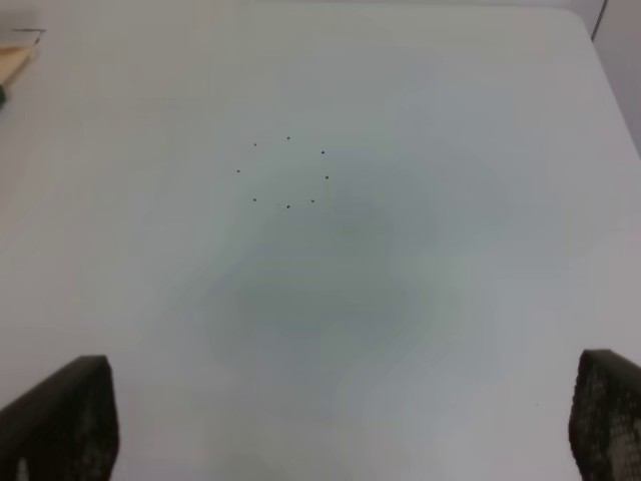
[request] Okay, the bag at (13, 62) versus the spot at (359, 208): which one's closer to the camera?
(A) the spot at (359, 208)
(B) the bag at (13, 62)
[reply] A
[request] In this picture, how far from the camera is the spot at (321, 436)?
(A) 14.7 inches
(B) 9.8 inches
[reply] A
[request] In the actual world, the bag at (13, 62) is how far from the spot at (251, 370)?
(A) 7.3 inches
(B) 4.9 inches
(C) 10.9 inches
(D) 16.3 inches
[reply] D
[request] Compute the depth of the spot at (199, 455) in camera coordinates.
(A) 23.4 inches
(B) 8.8 inches
(C) 14.3 inches
[reply] C
[request] How far does the camera sit from the spot at (251, 370)?
(A) 26.2 inches
(B) 15.8 inches
[reply] B
[request] How much distance lies between the spot at (199, 455) and the spot at (305, 286), point to point?
(A) 11.5 inches
(B) 5.5 inches
(C) 2.6 inches
[reply] B
[request] Depth reading at the spot at (317, 124)?
(A) 16.0 inches
(B) 22.5 inches
[reply] B
